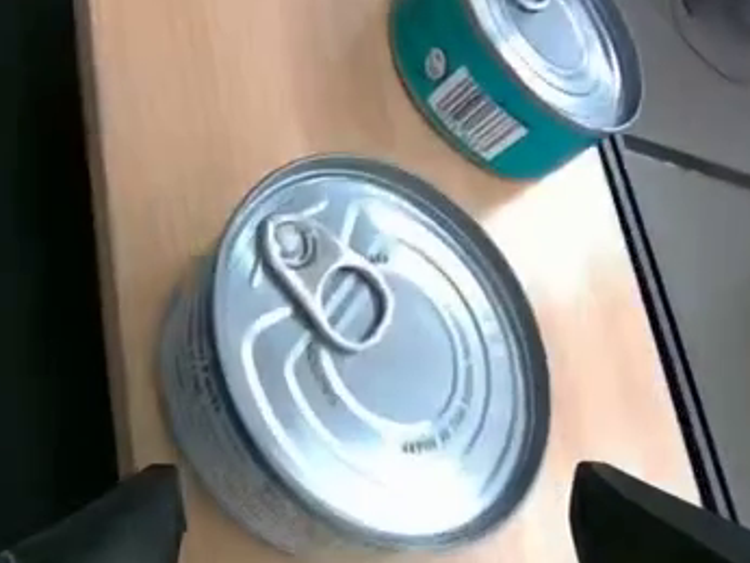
What vertical correction in the tool frame aligns the tool tip with the silver-topped can at column 363, row 351? Answer in m. 0.012 up
In the end effector's frame, what is the left/right and up/down move toward the teal-labelled can at column 525, row 74? Answer in m. 0.046 right, then 0.066 up
How far forward must the end effector still travel before its fingertips draw level with the silver-topped can at column 363, row 351? Answer in m. Leave out the unit. 0.036
lateral delta fingertips to the silver-topped can at column 363, row 351
Answer in m. 0.003 left
